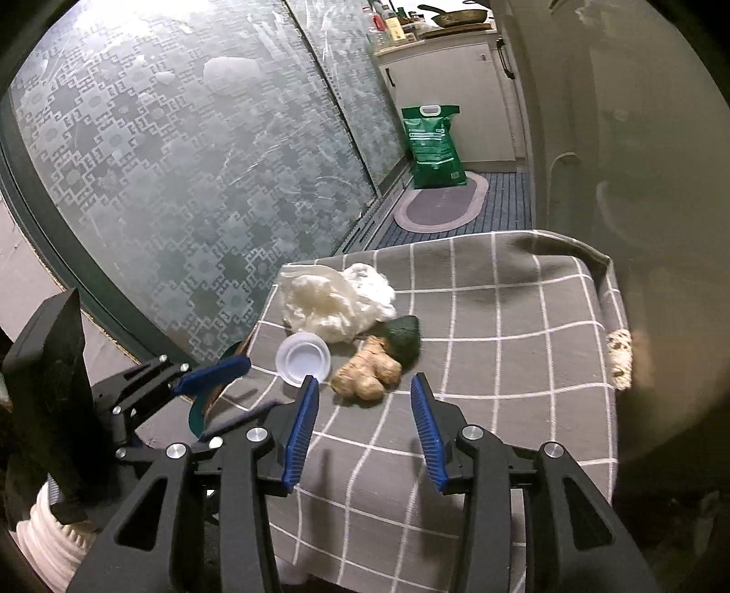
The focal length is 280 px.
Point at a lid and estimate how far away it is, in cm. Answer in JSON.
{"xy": [302, 358], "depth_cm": 20.0}
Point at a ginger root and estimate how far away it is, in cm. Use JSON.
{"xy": [367, 372], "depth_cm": 16.6}
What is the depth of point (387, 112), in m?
1.16
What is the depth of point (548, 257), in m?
0.17
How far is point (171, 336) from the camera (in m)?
0.48
